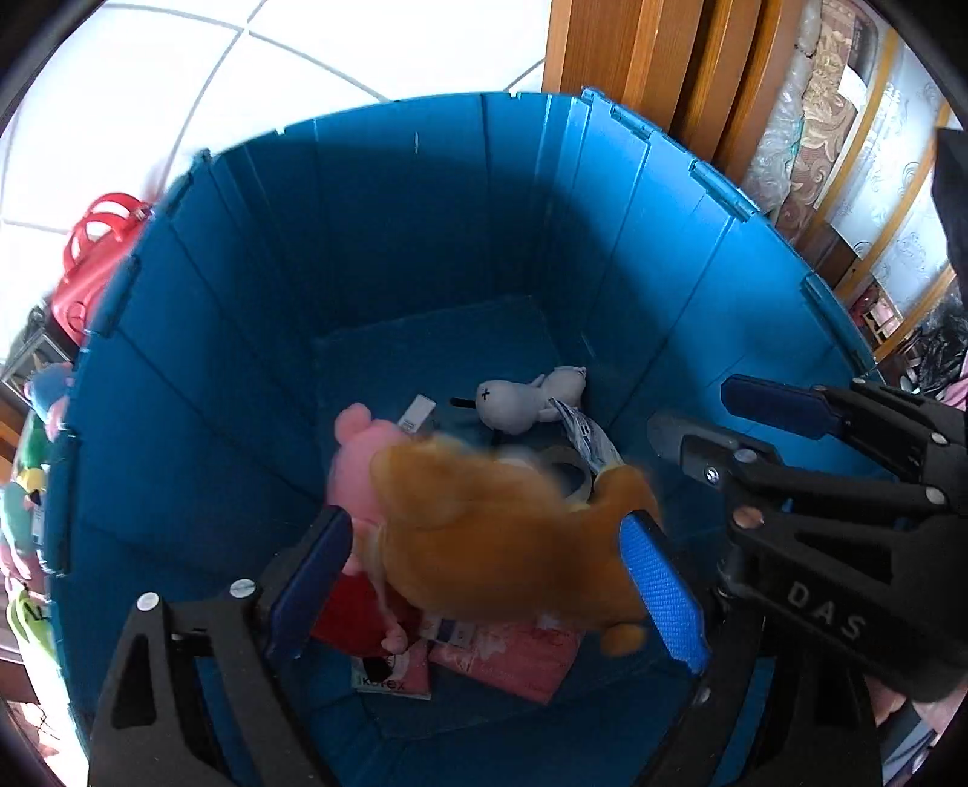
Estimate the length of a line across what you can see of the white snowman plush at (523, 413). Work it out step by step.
True size ≈ 4.9 cm
Edges: (518, 383), (527, 430)
Size in pixels = sqrt((527 - 518)^2 + (430 - 383)^2) = 48 px
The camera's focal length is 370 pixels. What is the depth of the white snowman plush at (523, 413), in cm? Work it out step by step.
Distance from the camera = focal length * true size / size in pixels = 370 * 4.9 / 48 = 37.8 cm
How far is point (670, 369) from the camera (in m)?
0.262
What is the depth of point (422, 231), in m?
0.381
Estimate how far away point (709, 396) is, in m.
0.225
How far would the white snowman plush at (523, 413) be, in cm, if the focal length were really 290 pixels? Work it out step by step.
Distance from the camera = focal length * true size / size in pixels = 290 * 4.9 / 48 = 29.6 cm
